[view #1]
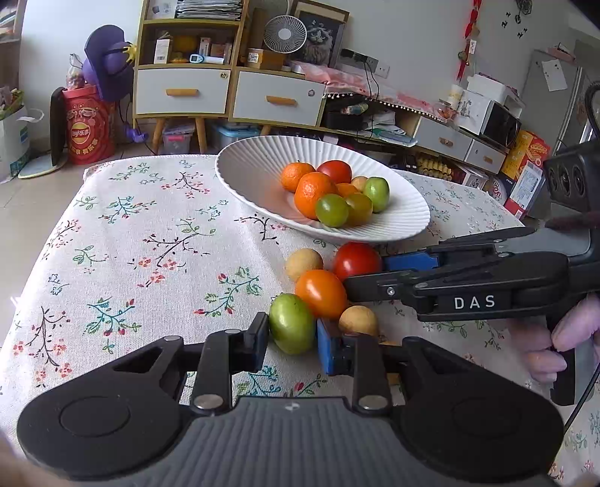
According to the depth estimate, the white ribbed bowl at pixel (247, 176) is 10 in from the camera.
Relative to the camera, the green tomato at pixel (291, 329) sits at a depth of 6 in.
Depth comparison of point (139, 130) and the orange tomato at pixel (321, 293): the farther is point (139, 130).
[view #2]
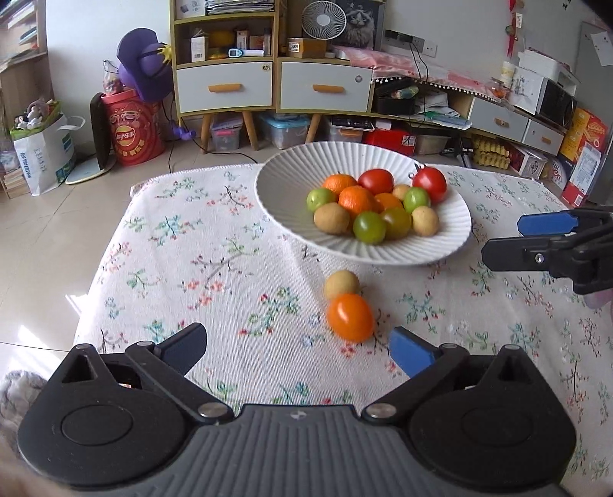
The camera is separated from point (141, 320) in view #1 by 6 in.
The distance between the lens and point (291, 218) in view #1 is 9 in.
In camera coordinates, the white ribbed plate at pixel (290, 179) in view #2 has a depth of 11 in.
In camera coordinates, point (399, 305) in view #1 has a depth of 8 in.
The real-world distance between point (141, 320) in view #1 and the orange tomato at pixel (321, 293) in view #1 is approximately 4 in.
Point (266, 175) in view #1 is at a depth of 11 in.
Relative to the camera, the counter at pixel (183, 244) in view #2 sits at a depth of 10 in.
